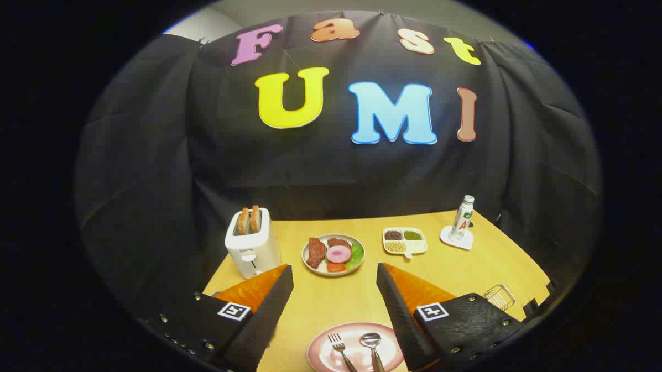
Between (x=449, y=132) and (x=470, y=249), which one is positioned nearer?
(x=470, y=249)

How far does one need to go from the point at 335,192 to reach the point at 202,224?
2.312 ft

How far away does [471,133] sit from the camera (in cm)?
61.8

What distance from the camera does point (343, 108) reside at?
0.591 m

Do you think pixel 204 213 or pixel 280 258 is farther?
pixel 204 213

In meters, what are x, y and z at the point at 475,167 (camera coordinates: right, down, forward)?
(0.734, -0.120, 0.683)

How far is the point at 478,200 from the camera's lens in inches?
29.78

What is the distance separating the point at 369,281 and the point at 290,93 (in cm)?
75.3

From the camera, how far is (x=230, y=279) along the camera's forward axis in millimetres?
405

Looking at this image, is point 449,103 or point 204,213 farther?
point 204,213

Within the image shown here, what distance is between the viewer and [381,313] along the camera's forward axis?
0.300m

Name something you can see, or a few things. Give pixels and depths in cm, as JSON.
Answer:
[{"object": "white cap", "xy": [469, 199], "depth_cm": 48.8}]

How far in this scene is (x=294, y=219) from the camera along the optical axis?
75.3cm

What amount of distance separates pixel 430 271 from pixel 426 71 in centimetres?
87.4

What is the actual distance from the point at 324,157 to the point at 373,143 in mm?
194

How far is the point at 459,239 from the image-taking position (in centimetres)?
52.8

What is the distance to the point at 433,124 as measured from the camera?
0.608m

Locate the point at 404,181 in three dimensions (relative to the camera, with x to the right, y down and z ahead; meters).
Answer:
(0.307, -0.026, 0.703)
